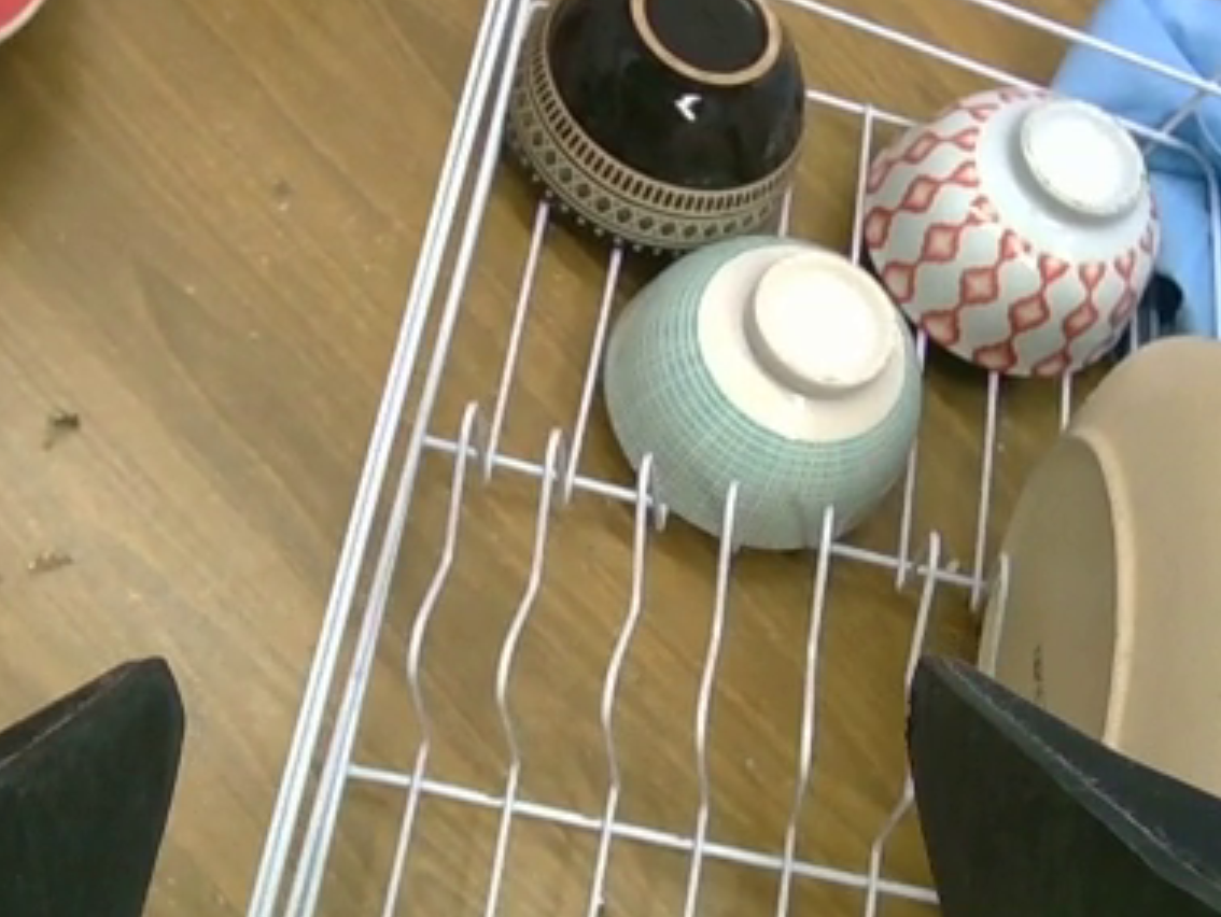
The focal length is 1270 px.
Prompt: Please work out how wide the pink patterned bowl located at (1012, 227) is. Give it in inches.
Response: 4.1 in

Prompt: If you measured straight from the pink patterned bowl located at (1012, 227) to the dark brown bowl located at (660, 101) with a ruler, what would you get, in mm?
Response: 132 mm

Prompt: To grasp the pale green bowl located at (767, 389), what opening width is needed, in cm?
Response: 9.1 cm

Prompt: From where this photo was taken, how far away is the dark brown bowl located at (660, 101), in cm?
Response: 41.4 cm

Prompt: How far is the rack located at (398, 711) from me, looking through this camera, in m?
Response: 0.401 m

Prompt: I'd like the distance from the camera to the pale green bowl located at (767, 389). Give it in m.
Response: 0.391 m

